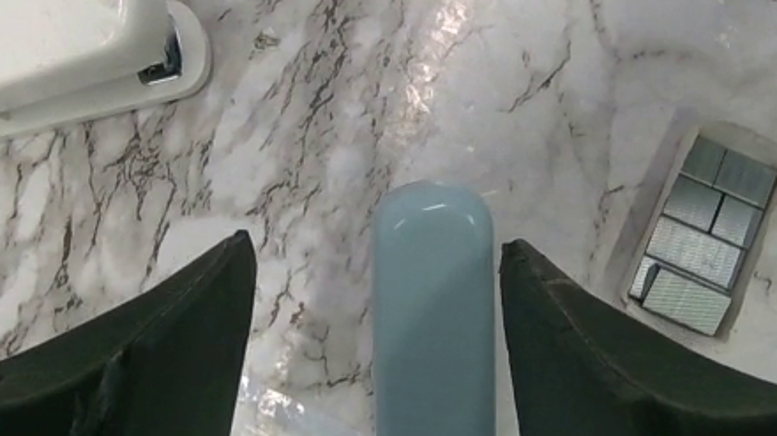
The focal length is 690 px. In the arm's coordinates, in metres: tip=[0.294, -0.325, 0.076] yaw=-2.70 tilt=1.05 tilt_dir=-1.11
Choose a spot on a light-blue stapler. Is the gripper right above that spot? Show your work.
Light-blue stapler: pixel (431, 408)
Spot straight below the gripper: (378, 257)
Gap right in the image ~ 0.011 m
Gap up in the image ~ -0.032 m
Image right, in the arm's axes = (cos(yaw), sin(yaw)) = (cos(-2.70), sin(-2.70)) = (-0.904, -0.427)
Image up, in the arm's axes = (-sin(yaw), cos(yaw)) = (0.427, -0.904)
Move = gap right * image right + gap up * image up = 0.011 * (-0.904, -0.427) + (-0.032) * (0.427, -0.904) = (-0.024, 0.024) m
Target = tip + move = (0.294, -0.325) + (-0.024, 0.024) = (0.270, -0.301) m
Length of the move = sqrt((-0.024)**2 + 0.024**2) = 0.034 m
Lined up (within 0.02 m)? 0.034 >= 0.02, so no
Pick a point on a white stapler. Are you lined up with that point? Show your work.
White stapler: pixel (15, 73)
Spot straight below the gripper: (378, 257)
Gap right in the image ~ -0.090 m
Gap up in the image ~ 0.045 m
Image right, in the arm's axes = (cos(yaw), sin(yaw)) = (cos(-2.70), sin(-2.70)) = (-0.904, -0.427)
Image up, in the arm's axes = (-sin(yaw), cos(yaw)) = (0.427, -0.904)
Move = gap right * image right + gap up * image up = -0.090 * (-0.904, -0.427) + 0.045 * (0.427, -0.904) = (0.101, -0.002) m
Target = tip + move = (0.294, -0.325) + (0.101, -0.002) = (0.395, -0.327) m
Length of the move = sqrt(0.101**2 + (-0.002)**2) = 0.101 m
Lined up (within 0.02 m)? 0.101 >= 0.02, so no
